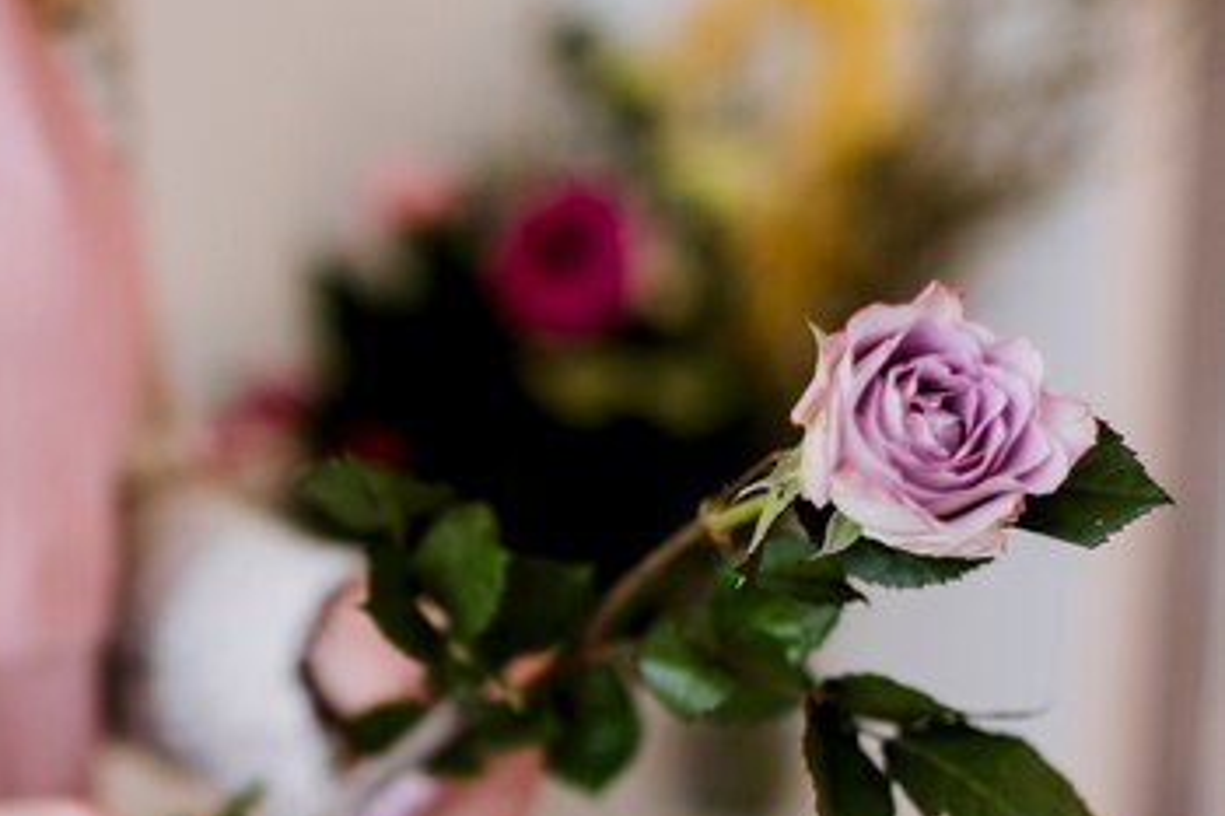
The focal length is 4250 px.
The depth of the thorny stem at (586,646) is 111.3 centimeters.
